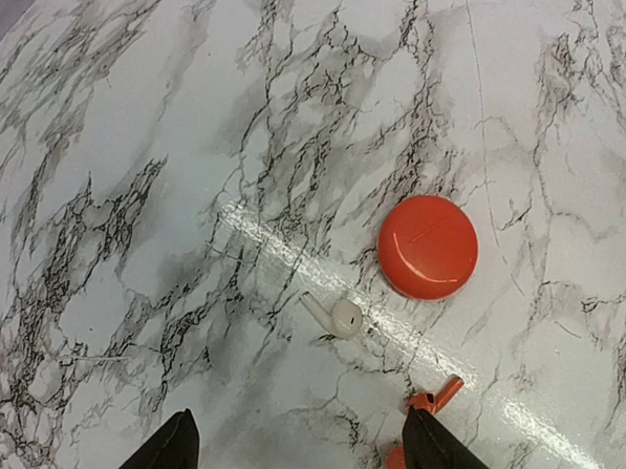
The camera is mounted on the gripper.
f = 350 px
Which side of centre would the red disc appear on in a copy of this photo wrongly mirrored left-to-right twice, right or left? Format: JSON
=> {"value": "right"}
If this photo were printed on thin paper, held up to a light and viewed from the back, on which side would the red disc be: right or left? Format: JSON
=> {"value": "left"}
